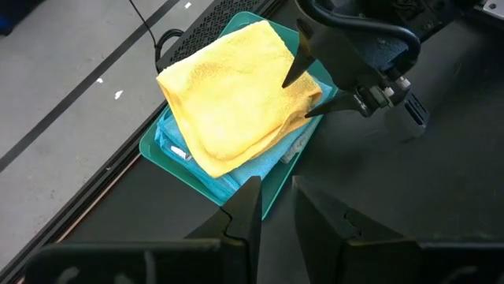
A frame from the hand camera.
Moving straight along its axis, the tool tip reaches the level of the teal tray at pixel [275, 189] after 211 millimetres.
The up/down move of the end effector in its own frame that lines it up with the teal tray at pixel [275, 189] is 122 millimetres down.
